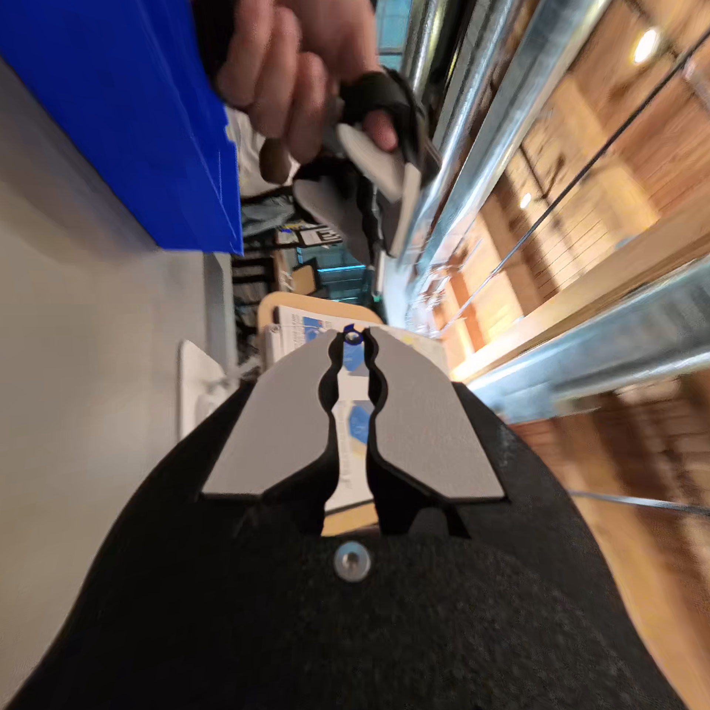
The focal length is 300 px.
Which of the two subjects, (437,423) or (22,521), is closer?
(437,423)

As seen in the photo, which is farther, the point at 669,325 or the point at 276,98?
the point at 669,325

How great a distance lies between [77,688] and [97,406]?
277mm

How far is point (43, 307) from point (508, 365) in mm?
3101

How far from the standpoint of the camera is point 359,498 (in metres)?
0.403

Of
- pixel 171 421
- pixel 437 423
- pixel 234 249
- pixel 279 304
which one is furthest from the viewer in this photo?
pixel 279 304

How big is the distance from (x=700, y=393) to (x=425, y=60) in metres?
4.727

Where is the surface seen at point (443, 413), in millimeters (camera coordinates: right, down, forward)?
(25, 16, 83)

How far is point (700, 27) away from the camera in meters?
1.820

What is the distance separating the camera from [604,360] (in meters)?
1.819

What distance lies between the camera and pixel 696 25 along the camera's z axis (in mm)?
1836

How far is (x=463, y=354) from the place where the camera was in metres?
4.985

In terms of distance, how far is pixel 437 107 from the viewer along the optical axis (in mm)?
4337

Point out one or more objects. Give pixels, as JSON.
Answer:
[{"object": "small ring-shaped nut", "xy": [352, 337]}]

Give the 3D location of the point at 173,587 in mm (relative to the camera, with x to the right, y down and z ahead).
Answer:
(-28, 36, 46)

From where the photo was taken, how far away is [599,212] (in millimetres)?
2274

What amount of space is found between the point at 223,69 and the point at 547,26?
329.4 cm

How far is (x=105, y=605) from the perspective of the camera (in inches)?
1.86
